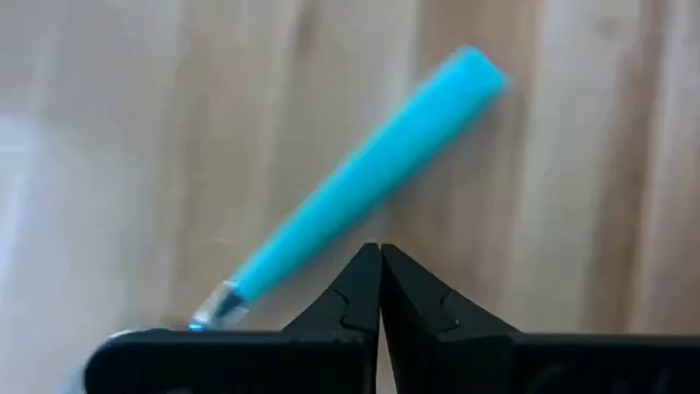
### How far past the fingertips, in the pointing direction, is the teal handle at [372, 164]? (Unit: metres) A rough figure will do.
0.02 m

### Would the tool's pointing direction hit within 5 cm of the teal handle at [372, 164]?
yep

